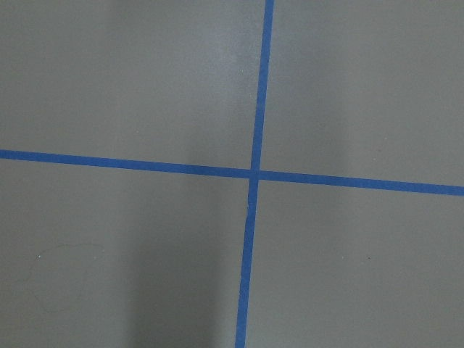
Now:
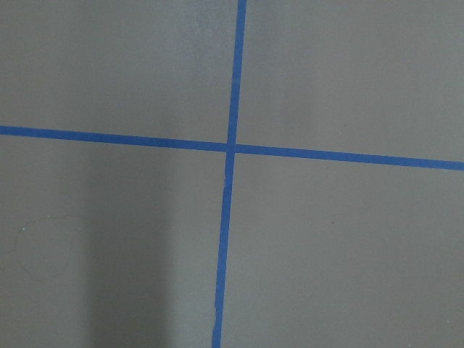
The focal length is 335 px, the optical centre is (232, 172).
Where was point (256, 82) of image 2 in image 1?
[281, 106]
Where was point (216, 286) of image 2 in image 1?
[237, 328]
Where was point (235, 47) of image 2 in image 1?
[260, 72]
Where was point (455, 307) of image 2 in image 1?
out of view
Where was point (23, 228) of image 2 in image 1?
[39, 255]
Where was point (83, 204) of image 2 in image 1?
[100, 231]
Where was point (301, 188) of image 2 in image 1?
[331, 219]
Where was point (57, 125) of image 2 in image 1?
[80, 151]
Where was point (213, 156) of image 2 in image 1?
[236, 184]
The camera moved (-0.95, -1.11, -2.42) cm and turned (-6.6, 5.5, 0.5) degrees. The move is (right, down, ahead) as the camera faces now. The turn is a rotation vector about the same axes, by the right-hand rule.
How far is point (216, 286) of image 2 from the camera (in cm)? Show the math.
Same point in image 1: (237, 328)
Lens distortion: small
Corrected for the turn = (237, 328) rotated by (6.6, -5.5, -0.5) degrees = (206, 284)
Parallax in x = 206 − 216 = -10 px
Pixels from centre = 206 − 232 = -26 px
Depth = (focal length × move right − pixels from centre × move ahead) ÷ parallax = (335 × (-0.95) − (-26) × (-2.42)) ÷ (-10) = (-318.25 − 62.92) ÷ (-10) = -381.17 ÷ (-10) = 38.1 cm
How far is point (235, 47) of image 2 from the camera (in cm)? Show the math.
Same point in image 1: (260, 72)
Lens distortion: small
Corrected for the turn = (260, 72) rotated by (6.6, -5.5, -0.5) degrees = (227, 29)
Parallax in y = 29 − 47 = -18 px
Pixels from centre = 29 − 172 = -143 px
Depth = (focal length × move down − pixels from centre × move ahead) ÷ parallax = (335 × (-1.11) − (-143) × (-2.42)) ÷ (-18) = (-371.85 − 346.06) ÷ (-18) = -717.91 ÷ (-18) = 39.9 cm
